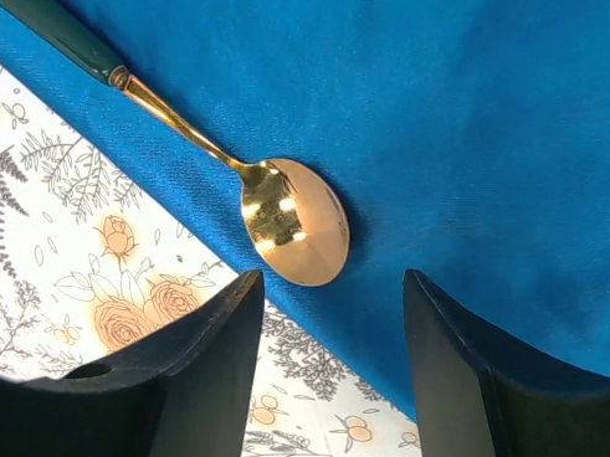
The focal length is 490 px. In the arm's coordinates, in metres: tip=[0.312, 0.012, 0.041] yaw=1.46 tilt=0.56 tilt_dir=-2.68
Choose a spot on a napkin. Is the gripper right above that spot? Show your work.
Napkin: pixel (511, 102)
Where the gripper would land: (347, 260)
Error right in the picture ≈ 0.044 m
Error up in the picture ≈ 0.052 m
Picture right, in the arm's axes = (cos(yaw), sin(yaw)) = (cos(1.46), sin(1.46)) = (0.111, 0.994)
Picture up, in the arm's axes = (-sin(yaw), cos(yaw)) = (-0.994, 0.111)
Move = error right × picture right + error up × picture up = 0.044 × (0.111, 0.994) + 0.052 × (-0.994, 0.111) = (-0.047, 0.050) m
Goal = tip + move = (0.312, 0.012) + (-0.047, 0.050) = (0.265, 0.062) m
Distance to move = √((-0.047)² + 0.050²) = 0.069 m
Lined up (within 0.02 m)? 0.069 ≥ 0.02, so no
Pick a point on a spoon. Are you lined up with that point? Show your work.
Spoon: pixel (281, 214)
Where the gripper would land: (347, 260)
Error right in the picture ≈ -0.023 m
Error up in the picture ≈ 0.014 m
Picture right, in the arm's axes = (cos(yaw), sin(yaw)) = (cos(1.46), sin(1.46)) = (0.111, 0.994)
Picture up, in the arm's axes = (-sin(yaw), cos(yaw)) = (-0.994, 0.111)
Move = error right × picture right + error up × picture up = -0.023 × (0.111, 0.994) + 0.014 × (-0.994, 0.111) = (-0.016, -0.021) m
Goal = tip + move = (0.312, 0.012) + (-0.016, -0.021) = (0.296, -0.009) m
Distance to move = √((-0.016)² + (-0.021)²) = 0.026 m
Lined up (within 0.02 m)? 0.026 ≥ 0.02, so no
